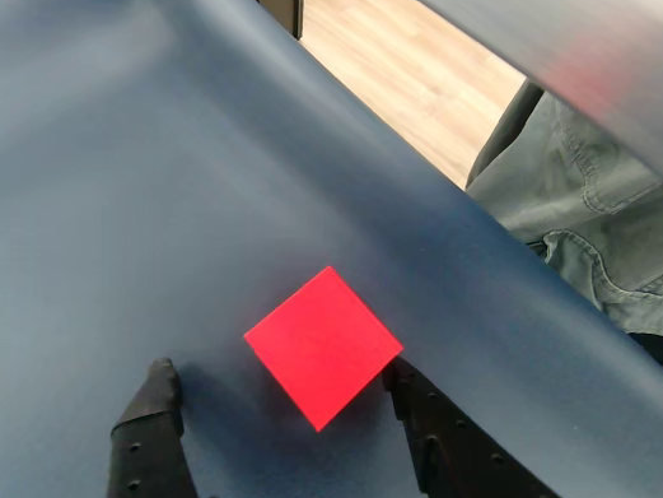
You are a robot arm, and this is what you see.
The range from the camera to pixel (92, 130) is 5.8 inches.
Pixel (206, 233) has a depth from the camera of 5.3 inches.
Of pixel (167, 273) and pixel (163, 93), the one nearer the lens is pixel (167, 273).
In the real scene, pixel (167, 273) and pixel (92, 130) are separated by 3.1 inches, point to point.
From where the picture was taken, pixel (205, 362) is about 4.7 inches away.
